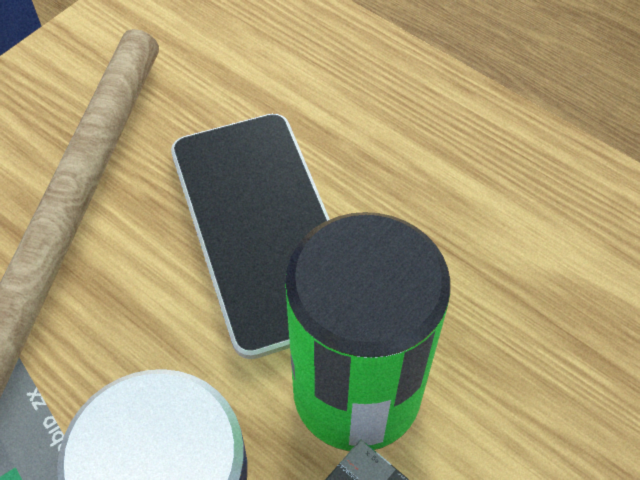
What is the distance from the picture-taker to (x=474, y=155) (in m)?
0.519

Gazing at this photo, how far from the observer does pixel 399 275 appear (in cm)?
33.4

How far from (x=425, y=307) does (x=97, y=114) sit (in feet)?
0.878

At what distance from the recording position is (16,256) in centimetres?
45.3

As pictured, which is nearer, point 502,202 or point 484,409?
point 484,409

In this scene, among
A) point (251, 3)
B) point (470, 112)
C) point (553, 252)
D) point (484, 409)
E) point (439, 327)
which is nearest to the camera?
point (439, 327)

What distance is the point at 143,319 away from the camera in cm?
46.0

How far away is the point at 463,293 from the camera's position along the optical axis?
0.468m

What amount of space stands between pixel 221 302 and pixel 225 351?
2.7 cm

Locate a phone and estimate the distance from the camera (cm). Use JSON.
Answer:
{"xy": [249, 221], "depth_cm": 48.4}

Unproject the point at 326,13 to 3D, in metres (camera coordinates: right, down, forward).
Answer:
(0.005, -0.157, 0.585)

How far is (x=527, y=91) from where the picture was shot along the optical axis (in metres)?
1.781

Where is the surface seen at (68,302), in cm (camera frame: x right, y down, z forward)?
(-13.9, 3.4, 46.5)

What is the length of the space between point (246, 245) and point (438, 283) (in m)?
0.169

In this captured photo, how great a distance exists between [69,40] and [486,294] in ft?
1.072

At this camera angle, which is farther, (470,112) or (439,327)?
(470,112)

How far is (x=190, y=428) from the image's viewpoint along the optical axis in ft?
1.280

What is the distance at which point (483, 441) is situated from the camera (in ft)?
1.389
